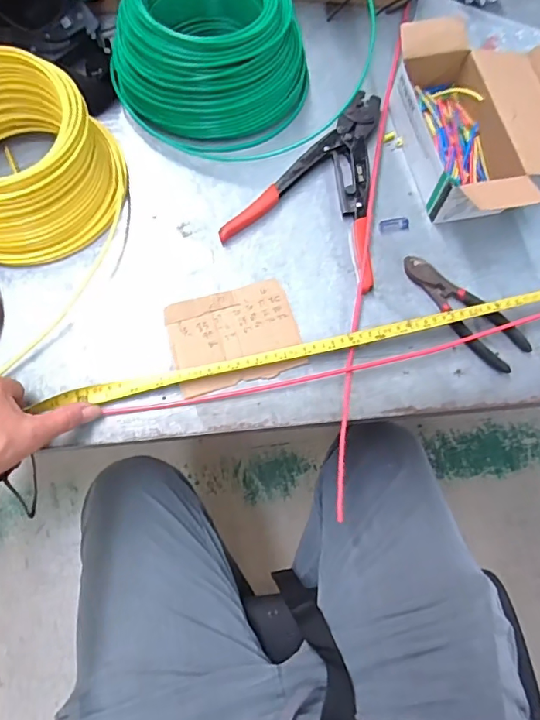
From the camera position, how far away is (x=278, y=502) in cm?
106.1

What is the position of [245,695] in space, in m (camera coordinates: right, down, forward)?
(-0.024, 0.332, 0.492)

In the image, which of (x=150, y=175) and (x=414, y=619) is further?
(x=150, y=175)

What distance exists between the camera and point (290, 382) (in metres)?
0.514

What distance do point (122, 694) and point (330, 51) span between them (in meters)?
0.775

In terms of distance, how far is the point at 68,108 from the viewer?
51.1 cm

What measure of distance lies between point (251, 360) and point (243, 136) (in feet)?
0.974

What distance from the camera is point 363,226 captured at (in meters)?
0.550

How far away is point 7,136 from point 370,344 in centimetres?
48.8

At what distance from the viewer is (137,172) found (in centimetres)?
58.7

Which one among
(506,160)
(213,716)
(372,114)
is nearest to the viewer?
(213,716)

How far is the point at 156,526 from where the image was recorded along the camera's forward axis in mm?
578

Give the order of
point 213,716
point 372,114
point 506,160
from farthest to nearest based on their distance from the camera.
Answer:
1. point 372,114
2. point 506,160
3. point 213,716

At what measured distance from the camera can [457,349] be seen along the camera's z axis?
20.76 inches

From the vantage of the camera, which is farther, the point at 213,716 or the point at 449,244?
the point at 449,244

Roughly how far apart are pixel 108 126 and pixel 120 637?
583mm

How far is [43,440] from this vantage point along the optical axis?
43.2cm

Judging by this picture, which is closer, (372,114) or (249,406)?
(249,406)

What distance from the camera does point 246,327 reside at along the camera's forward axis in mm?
523

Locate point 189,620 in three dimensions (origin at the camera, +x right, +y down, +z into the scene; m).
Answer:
(-0.085, 0.277, 0.528)

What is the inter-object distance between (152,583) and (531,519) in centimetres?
88.2

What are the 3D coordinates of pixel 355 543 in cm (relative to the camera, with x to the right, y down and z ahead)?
(10.0, 21.5, 58.3)

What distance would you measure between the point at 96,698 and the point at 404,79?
0.722m
